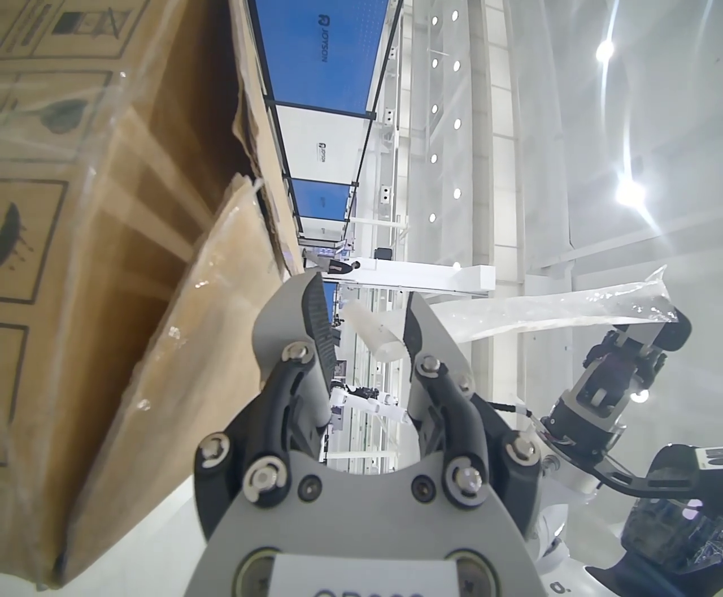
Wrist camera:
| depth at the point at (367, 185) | 5.9 m |
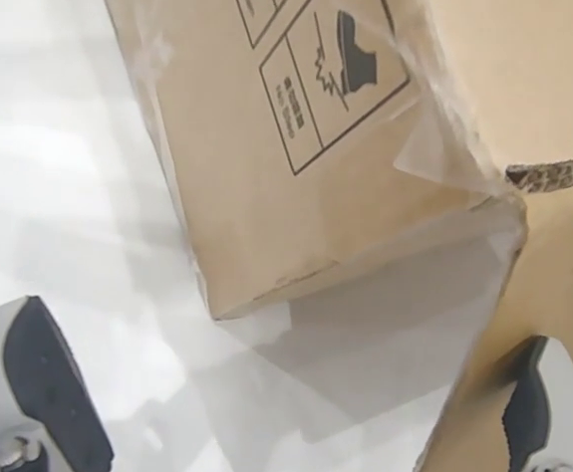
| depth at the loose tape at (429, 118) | 0.1 m |
